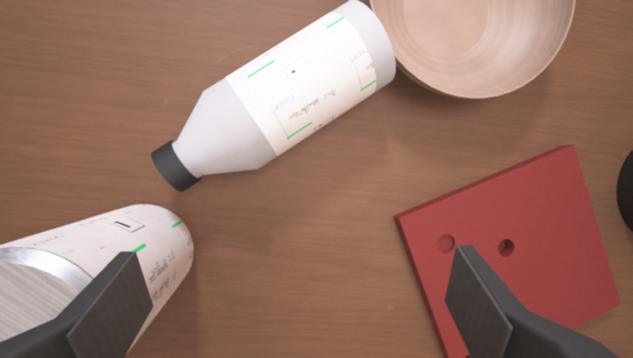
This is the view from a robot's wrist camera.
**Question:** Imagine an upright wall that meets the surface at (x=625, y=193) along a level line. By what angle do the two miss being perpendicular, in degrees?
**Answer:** 88

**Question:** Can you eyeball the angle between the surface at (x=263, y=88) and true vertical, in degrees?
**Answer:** 77

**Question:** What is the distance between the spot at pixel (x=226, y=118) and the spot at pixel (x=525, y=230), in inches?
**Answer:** 9

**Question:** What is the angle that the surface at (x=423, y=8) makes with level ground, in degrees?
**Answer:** 0

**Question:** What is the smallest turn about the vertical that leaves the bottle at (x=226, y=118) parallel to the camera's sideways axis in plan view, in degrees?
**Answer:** 33

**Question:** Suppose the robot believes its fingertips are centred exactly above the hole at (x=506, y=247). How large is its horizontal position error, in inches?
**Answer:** 7

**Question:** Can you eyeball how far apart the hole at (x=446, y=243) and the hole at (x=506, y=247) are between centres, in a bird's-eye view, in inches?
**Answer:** 2

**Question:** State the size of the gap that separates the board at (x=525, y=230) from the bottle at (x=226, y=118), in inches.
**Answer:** 3

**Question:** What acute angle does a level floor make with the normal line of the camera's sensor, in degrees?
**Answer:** 82

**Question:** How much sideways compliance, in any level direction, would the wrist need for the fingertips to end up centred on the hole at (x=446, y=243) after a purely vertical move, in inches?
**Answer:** 5

